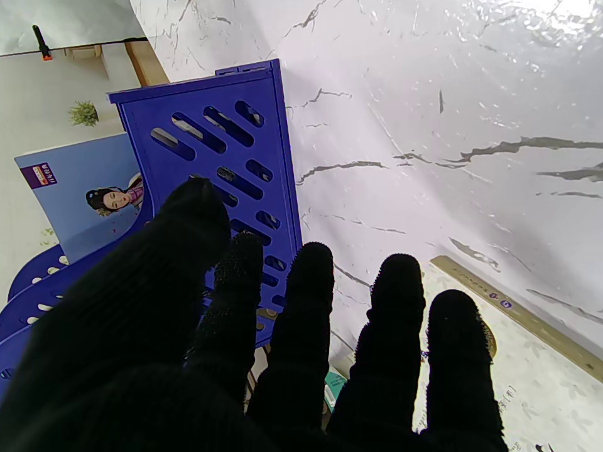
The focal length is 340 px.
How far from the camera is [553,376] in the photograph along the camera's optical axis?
13.7cm

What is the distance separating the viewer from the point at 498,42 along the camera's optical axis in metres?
0.126

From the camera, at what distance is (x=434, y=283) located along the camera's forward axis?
180 mm

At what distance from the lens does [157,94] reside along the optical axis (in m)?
0.244

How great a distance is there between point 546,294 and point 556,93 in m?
0.075

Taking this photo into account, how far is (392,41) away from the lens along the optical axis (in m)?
0.167

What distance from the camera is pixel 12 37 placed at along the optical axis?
1.780m

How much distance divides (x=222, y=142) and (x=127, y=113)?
0.071 meters

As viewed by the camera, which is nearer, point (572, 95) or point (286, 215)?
point (572, 95)

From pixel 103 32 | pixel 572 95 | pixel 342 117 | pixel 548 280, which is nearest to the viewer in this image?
pixel 572 95

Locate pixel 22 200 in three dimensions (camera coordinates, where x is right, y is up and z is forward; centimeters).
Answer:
(-58.5, 5.3, 69.3)

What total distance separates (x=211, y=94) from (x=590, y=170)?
23.2 cm

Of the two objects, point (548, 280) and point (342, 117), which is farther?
point (342, 117)

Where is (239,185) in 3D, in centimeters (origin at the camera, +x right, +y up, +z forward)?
(-5.4, 3.4, 29.4)

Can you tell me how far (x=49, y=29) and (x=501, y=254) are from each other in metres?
2.483

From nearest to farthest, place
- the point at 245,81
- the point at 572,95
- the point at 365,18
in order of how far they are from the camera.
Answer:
1. the point at 572,95
2. the point at 365,18
3. the point at 245,81

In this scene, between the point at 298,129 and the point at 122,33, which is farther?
the point at 122,33

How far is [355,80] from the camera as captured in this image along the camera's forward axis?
7.84 inches

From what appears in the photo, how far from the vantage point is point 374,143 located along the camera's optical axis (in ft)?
0.659

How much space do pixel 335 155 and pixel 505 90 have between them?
0.123 m

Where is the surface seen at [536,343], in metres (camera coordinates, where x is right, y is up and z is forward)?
(0.094, -0.047, 0.139)

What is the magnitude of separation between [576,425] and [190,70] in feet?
1.848

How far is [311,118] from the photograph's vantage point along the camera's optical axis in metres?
0.253
